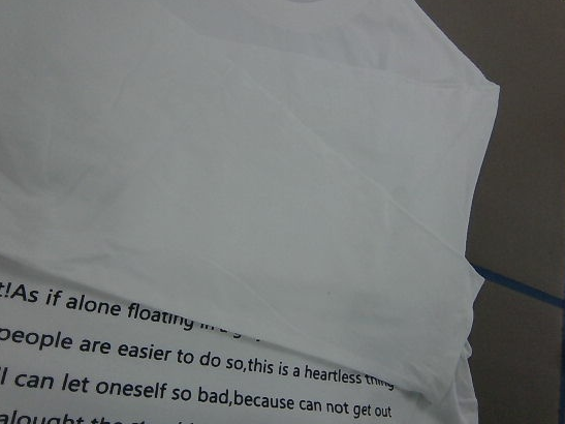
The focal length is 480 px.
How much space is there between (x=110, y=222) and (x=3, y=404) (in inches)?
4.44

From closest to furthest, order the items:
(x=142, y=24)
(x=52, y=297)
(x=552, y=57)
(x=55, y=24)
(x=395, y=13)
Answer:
(x=52, y=297), (x=55, y=24), (x=142, y=24), (x=395, y=13), (x=552, y=57)

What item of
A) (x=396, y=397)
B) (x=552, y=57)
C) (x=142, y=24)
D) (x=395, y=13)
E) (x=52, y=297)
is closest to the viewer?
(x=52, y=297)

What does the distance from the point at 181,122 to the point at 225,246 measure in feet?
0.298

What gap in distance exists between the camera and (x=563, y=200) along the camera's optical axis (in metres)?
0.554

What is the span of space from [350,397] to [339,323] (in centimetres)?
5.7

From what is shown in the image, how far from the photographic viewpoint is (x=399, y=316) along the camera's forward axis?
1.312 ft

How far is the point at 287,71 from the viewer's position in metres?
0.384

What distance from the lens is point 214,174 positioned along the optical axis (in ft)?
1.112

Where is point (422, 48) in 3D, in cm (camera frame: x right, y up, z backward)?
(13.8, 16.1, -46.8)

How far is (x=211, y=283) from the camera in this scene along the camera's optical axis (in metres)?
0.326

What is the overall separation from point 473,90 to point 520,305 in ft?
0.743

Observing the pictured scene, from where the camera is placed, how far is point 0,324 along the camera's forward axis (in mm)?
264

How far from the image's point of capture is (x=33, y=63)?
29.2 centimetres

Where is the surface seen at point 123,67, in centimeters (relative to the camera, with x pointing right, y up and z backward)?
(-10.5, 9.5, -31.9)

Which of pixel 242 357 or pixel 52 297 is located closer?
pixel 52 297

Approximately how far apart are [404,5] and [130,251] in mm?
350

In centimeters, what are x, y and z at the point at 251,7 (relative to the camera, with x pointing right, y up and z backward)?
(-2.4, 16.0, -37.7)

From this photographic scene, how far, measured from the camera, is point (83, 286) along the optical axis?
28.8cm

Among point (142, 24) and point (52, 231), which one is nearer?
point (52, 231)

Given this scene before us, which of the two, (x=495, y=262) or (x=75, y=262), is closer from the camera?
(x=75, y=262)

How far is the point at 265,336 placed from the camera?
340mm

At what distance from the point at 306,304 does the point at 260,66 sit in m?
0.185
